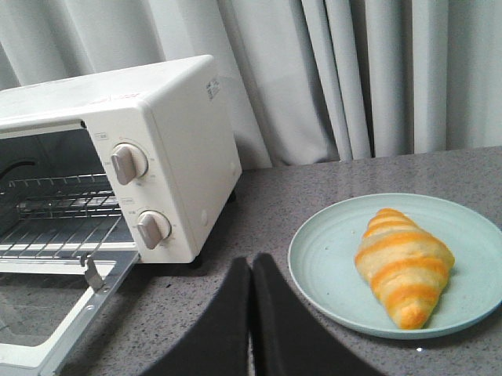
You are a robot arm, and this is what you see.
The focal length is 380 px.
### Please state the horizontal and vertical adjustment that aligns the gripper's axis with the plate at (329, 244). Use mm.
The gripper should go 89 millimetres to the right and 150 millimetres down.

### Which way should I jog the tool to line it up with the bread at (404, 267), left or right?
The answer is right.

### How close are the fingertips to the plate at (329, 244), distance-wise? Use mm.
Close to 331 millimetres.

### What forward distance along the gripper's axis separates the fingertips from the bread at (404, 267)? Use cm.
18 centimetres in the pointing direction.

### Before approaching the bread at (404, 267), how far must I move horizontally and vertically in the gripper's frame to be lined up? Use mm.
The in-plane displacement from the gripper axis to the bread at (404, 267) amounts to 128 millimetres to the right and 112 millimetres down.

